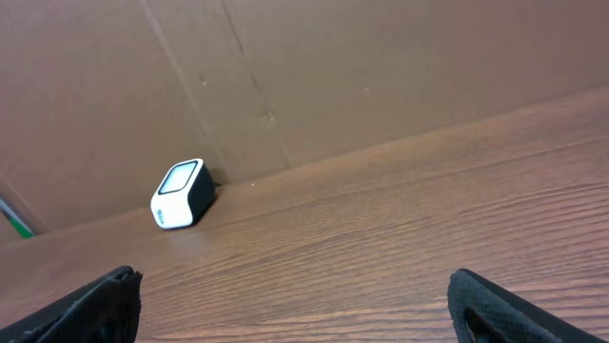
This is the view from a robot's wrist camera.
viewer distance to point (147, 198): 0.773 m.
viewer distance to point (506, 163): 0.421 m.
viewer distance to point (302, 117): 0.612 m.
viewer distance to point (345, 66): 0.556 m.
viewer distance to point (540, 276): 0.264 m.
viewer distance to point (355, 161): 0.582 m.
